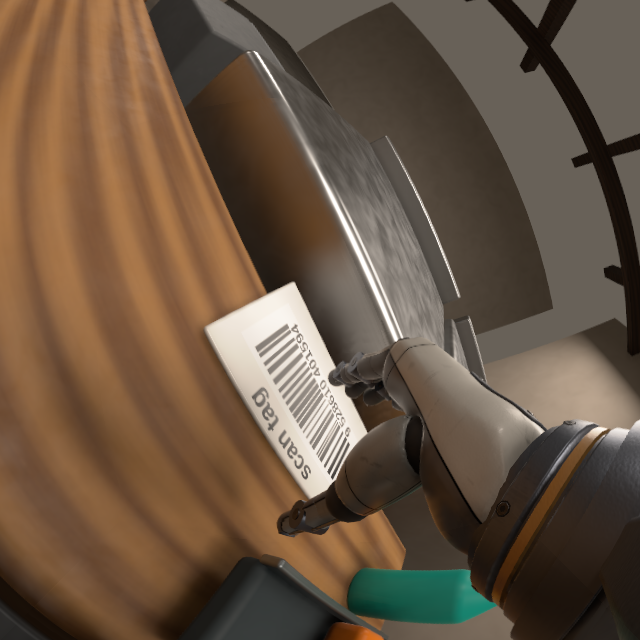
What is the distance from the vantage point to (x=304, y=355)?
0.28 m

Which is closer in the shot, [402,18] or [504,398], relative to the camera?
[504,398]

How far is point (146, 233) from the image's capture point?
173 millimetres

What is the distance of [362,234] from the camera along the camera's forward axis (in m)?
0.35

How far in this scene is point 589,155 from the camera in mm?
1621

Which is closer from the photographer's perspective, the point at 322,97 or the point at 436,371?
the point at 436,371

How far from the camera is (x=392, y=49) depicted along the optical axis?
4.57 m

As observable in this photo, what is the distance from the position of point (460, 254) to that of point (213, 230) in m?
6.78

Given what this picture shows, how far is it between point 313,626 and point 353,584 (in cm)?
12.7

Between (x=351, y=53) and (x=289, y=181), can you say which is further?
(x=351, y=53)

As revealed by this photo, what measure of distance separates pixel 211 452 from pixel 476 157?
7.06 m

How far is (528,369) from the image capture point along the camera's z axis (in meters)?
2.80

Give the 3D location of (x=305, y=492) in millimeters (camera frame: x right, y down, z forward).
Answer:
(-13, 153, 220)

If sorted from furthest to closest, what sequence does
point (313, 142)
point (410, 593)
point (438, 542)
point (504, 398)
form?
1. point (438, 542)
2. point (313, 142)
3. point (410, 593)
4. point (504, 398)

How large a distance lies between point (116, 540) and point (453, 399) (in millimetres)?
178

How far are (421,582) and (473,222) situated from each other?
681.8 cm

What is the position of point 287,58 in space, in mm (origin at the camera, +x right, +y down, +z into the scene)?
(-685, -5515, 4190)

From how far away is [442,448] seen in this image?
0.07 metres

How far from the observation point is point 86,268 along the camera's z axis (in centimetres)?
12.9

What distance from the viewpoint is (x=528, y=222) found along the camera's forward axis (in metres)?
5.00

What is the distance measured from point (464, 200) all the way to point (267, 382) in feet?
22.24

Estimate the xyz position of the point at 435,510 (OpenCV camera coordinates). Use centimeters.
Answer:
(3.4, 5.7, 6.7)

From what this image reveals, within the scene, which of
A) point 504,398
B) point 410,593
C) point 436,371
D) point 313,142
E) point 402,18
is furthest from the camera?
point 402,18
